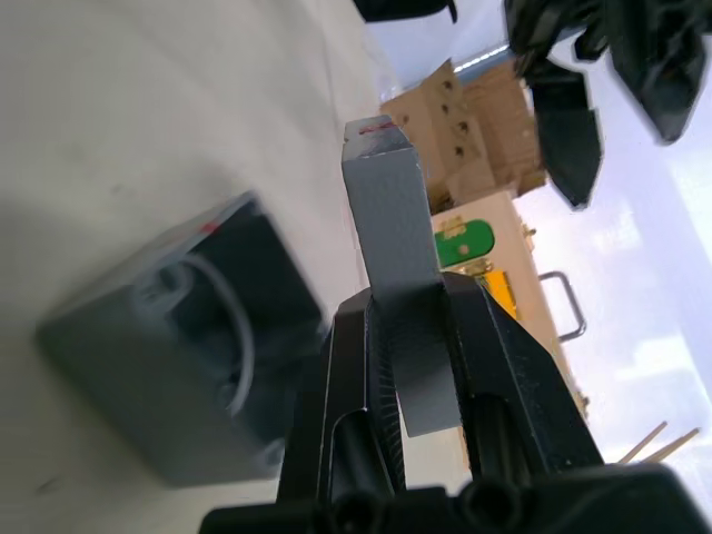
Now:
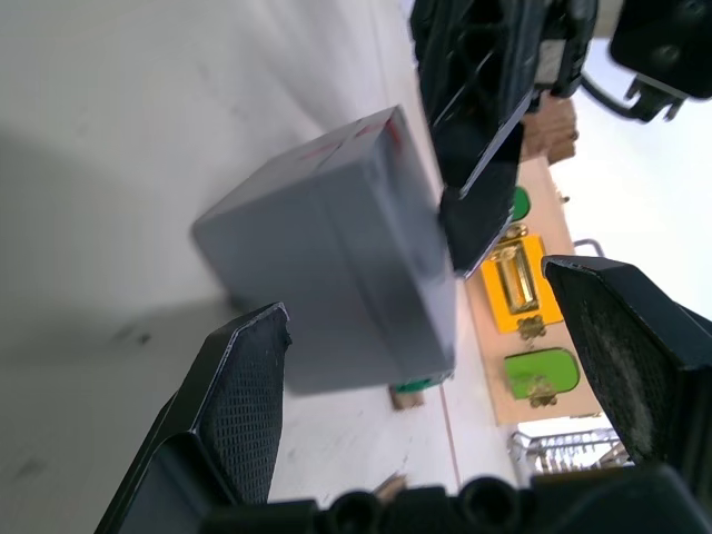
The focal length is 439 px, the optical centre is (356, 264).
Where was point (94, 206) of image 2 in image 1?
out of view
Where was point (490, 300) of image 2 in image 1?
hidden
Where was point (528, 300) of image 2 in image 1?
hidden
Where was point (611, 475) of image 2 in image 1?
on the gripper
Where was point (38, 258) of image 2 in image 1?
out of view
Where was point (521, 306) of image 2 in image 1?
hidden
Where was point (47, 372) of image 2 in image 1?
out of view
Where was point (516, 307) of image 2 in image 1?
hidden
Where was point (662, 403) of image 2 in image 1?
on the gripper
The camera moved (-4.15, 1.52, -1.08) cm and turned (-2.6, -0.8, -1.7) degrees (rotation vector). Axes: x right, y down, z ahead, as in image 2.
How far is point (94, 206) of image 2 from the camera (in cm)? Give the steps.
Match in image 1: out of view, so can't triangulate
Depth ≈ 8.7 cm
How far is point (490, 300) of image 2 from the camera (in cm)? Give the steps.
Match in image 1: hidden, so can't triangulate
Depth ≈ 50.1 cm
